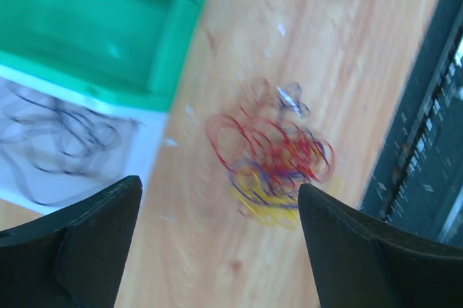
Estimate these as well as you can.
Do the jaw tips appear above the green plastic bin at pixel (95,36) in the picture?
no
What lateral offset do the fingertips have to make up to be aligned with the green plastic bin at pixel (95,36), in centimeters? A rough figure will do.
13 to the left
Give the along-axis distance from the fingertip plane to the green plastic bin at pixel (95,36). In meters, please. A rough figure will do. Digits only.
0.20
